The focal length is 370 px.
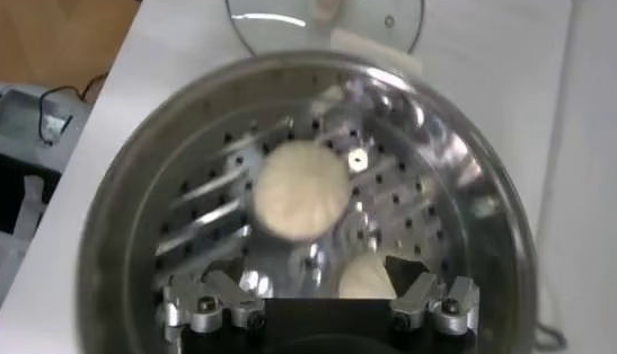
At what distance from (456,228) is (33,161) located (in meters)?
0.983

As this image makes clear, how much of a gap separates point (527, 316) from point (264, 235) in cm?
19.6

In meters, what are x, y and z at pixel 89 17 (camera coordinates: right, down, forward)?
(-0.745, -0.542, 1.225)

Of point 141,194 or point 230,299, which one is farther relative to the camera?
point 141,194

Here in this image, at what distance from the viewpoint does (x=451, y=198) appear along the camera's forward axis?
0.322 metres

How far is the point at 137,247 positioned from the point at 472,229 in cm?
27.0

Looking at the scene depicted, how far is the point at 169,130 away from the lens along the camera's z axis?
0.262m

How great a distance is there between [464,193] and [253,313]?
21.4 cm

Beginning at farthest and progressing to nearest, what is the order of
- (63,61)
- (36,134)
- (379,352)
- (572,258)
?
(63,61), (36,134), (572,258), (379,352)

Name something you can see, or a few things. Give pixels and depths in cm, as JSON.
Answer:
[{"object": "baozi", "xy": [361, 277], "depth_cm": 27.5}, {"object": "lid", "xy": [323, 7], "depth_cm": 49.0}, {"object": "steamer", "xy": [135, 227], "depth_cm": 28.7}]

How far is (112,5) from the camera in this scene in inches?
48.91

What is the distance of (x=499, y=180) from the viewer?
0.862 feet

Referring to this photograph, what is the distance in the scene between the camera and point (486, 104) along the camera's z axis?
0.534m

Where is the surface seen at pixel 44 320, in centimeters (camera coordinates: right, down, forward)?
(-29.3, 16.0, 39.9)

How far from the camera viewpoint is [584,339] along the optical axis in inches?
17.95

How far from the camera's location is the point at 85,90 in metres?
1.175

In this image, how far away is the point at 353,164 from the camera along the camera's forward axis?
329mm

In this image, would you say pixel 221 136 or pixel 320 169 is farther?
pixel 221 136
